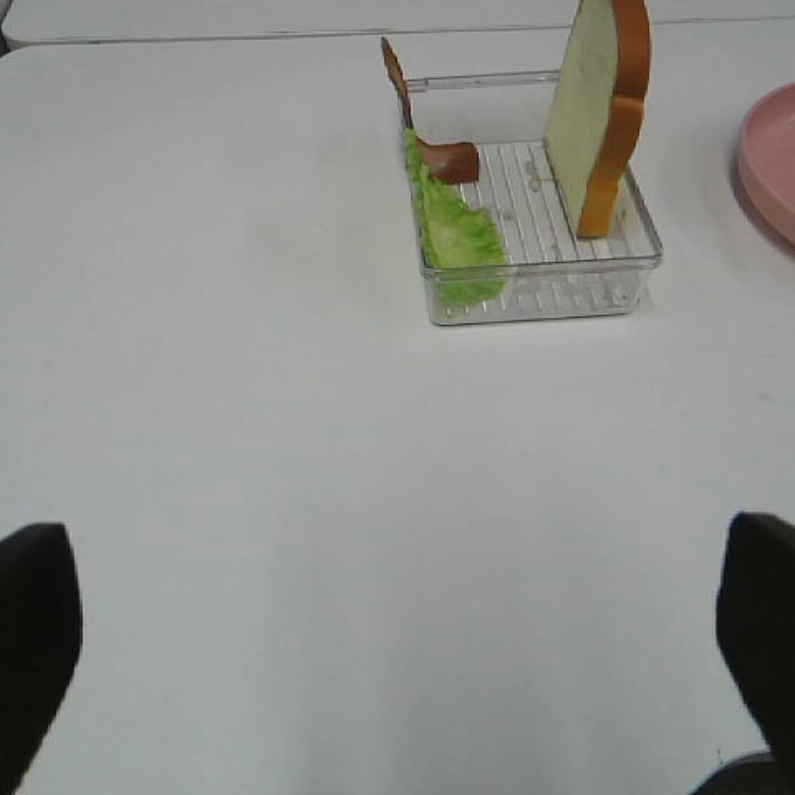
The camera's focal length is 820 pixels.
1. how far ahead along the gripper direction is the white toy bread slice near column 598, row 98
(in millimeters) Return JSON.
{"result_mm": 390}
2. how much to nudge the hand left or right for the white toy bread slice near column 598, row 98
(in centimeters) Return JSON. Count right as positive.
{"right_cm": 12.0}
